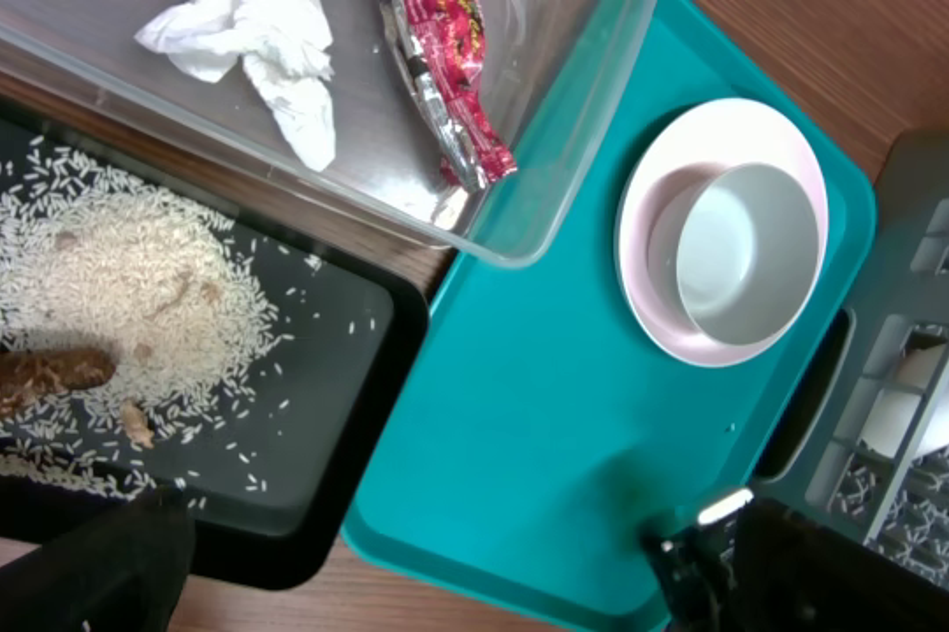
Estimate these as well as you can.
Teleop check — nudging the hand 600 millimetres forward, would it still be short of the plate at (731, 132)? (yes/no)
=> No
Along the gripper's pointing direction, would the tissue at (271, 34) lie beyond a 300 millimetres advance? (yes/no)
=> No
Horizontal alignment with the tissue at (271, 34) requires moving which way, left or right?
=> left
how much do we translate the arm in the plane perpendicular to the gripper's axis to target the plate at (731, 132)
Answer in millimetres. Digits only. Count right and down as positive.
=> (184, -14)
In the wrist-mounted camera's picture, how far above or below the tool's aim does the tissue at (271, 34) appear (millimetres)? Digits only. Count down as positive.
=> -75
